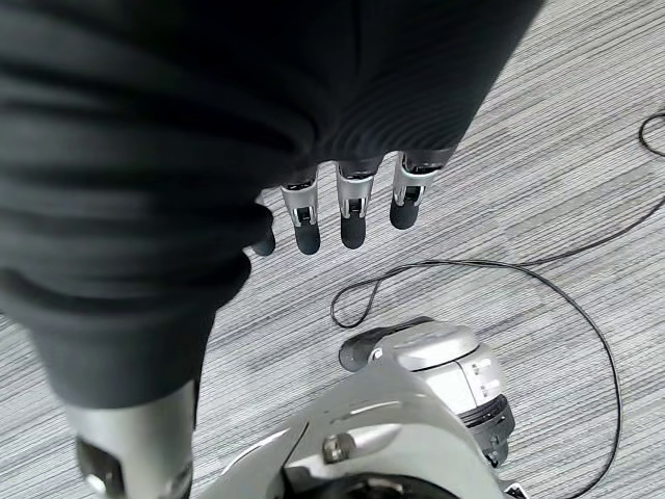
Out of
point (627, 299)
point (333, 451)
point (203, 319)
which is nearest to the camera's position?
point (203, 319)

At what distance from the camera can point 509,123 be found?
61.0 cm

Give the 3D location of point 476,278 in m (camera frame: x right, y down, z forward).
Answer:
(0.292, 0.024, 0.602)

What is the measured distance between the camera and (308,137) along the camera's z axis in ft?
0.26

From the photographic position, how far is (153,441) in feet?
0.25

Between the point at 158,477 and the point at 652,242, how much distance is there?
81.3cm

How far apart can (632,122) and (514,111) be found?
204mm

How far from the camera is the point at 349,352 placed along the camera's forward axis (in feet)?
1.89

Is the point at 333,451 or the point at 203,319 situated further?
the point at 333,451

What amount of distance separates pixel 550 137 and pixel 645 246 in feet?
0.84

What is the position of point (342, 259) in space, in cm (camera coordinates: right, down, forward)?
(4.9, -1.1, 63.0)

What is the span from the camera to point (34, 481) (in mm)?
689

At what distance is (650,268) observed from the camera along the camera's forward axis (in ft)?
1.89

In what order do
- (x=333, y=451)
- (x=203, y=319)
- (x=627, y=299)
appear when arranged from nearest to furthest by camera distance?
(x=203, y=319) < (x=333, y=451) < (x=627, y=299)

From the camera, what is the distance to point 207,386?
0.66m

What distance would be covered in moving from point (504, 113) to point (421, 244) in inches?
11.31

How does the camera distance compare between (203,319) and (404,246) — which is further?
(404,246)

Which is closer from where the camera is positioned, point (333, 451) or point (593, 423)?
point (333, 451)

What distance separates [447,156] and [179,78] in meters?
0.13

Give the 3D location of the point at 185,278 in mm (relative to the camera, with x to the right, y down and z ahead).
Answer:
(-25, 2, 62)

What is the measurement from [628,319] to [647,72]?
1.482ft

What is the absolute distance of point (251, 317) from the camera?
2.134 feet

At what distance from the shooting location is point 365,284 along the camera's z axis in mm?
626
